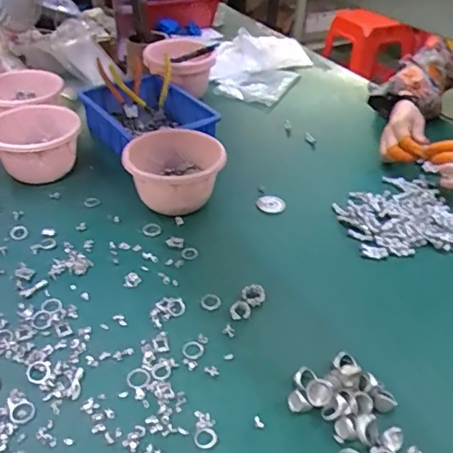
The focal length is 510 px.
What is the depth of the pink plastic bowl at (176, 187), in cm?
79.2
